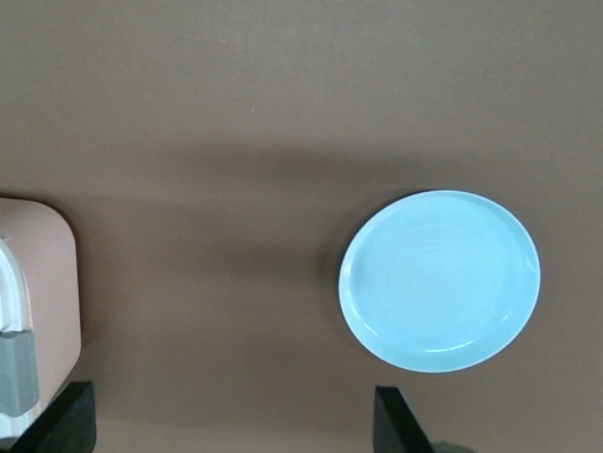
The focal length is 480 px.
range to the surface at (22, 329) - 13.1 inches.
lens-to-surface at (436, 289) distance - 18.5 inches.
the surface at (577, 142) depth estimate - 17.1 inches.
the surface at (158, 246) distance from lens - 18.4 inches.
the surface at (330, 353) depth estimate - 19.6 inches.
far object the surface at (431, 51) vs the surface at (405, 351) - The surface at (405, 351).
